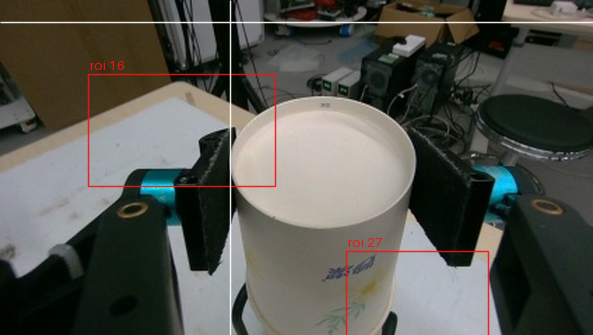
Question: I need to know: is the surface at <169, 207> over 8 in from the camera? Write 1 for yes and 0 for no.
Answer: 0

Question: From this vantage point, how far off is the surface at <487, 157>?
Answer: about 50.1 in

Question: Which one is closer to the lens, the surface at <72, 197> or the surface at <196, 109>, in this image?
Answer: the surface at <72, 197>

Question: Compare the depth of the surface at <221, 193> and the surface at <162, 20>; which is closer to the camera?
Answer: the surface at <221, 193>

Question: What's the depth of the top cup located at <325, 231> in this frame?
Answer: about 3.1 in

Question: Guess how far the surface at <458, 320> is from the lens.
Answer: about 11.3 in

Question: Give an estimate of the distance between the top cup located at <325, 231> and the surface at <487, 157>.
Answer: about 56.6 in

